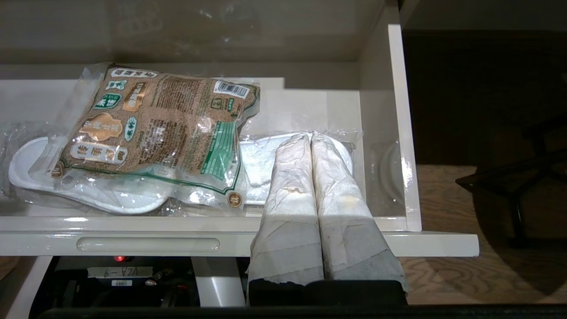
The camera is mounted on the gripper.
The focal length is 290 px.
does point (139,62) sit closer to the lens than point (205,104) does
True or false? false
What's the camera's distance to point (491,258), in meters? 0.835
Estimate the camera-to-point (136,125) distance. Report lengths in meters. 0.422
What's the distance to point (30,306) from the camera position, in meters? 0.546
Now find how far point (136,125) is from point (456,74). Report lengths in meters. 0.967
